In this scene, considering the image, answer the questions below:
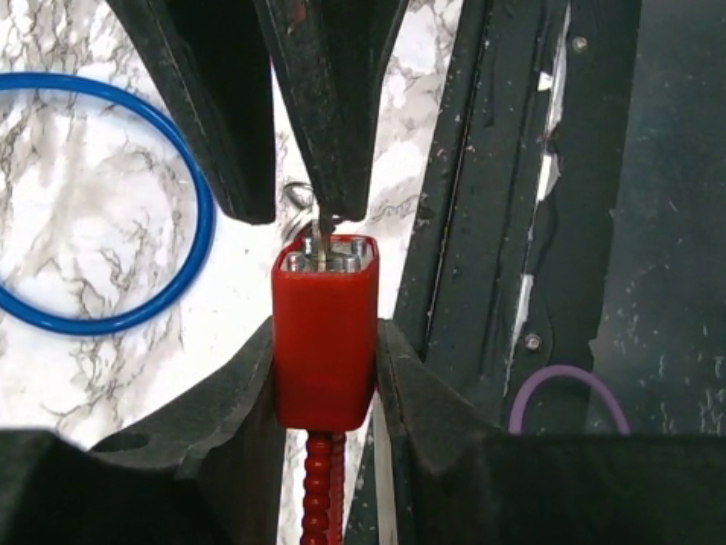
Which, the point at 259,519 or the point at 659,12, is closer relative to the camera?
the point at 259,519

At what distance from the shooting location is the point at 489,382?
435mm

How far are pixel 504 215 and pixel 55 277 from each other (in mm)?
333

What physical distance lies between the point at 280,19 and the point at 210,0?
0.02 m

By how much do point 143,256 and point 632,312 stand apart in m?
0.36

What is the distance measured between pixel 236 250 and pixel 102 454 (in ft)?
1.23

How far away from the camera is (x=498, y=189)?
455mm

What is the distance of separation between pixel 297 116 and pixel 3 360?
1.350 ft

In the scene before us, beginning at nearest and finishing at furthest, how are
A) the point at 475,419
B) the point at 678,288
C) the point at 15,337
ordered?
the point at 475,419 → the point at 15,337 → the point at 678,288

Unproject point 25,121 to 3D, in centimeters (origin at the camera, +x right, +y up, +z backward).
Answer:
(-25.3, 11.3, -43.8)

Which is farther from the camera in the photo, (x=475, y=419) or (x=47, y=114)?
(x=47, y=114)

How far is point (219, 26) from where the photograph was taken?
0.10 m

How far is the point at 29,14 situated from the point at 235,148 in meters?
0.45

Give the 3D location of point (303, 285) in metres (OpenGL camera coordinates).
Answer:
(-0.010, -0.002, -0.103)

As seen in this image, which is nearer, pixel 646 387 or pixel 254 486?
pixel 254 486

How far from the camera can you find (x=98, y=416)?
1.363 feet

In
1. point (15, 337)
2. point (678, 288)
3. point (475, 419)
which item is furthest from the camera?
point (678, 288)

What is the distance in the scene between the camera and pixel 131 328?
0.42 metres

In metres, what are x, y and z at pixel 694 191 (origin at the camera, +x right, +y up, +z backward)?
(0.260, 0.064, -0.463)

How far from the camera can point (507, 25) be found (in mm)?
473

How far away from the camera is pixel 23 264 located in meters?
0.42

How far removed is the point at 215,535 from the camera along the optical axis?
7.3 cm

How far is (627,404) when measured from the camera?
0.44 metres
